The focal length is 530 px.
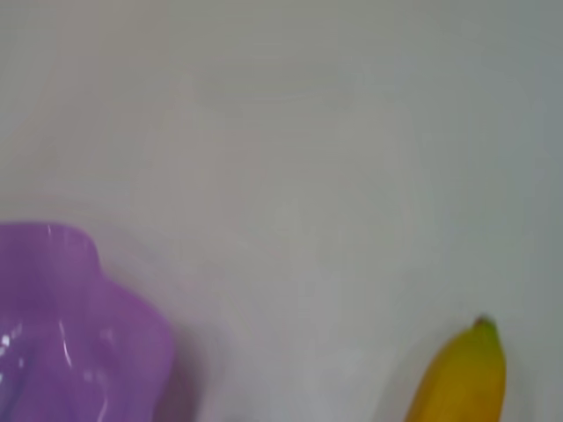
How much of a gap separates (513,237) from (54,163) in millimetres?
301

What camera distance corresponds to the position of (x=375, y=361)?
285 mm

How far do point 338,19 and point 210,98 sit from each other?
0.123 metres

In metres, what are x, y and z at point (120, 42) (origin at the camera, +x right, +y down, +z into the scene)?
(-0.134, -0.136, 0.431)

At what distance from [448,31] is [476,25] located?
0.85 inches

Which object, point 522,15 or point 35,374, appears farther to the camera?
point 522,15

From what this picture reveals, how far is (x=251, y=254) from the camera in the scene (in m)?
0.324

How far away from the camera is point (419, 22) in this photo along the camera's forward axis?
0.417 metres

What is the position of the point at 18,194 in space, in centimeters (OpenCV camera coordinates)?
(-17.6, -1.2, 35.3)

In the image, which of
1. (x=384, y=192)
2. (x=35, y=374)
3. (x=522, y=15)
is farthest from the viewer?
(x=522, y=15)

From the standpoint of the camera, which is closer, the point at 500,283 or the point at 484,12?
the point at 500,283

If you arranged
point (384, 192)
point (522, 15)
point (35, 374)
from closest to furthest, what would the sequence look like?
1. point (35, 374)
2. point (384, 192)
3. point (522, 15)

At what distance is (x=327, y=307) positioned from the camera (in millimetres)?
303

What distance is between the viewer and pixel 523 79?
0.379m

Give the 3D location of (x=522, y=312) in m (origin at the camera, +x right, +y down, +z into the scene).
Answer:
(0.129, 0.055, 0.296)

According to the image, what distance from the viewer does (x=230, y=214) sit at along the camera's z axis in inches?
13.44

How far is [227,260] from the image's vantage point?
0.323m

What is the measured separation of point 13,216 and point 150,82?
5.46 inches

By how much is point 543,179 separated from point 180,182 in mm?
233

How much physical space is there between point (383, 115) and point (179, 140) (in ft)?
0.472

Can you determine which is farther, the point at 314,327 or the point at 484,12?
the point at 484,12

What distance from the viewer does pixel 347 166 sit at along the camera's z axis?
358 mm

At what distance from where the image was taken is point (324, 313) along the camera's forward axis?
0.301 metres
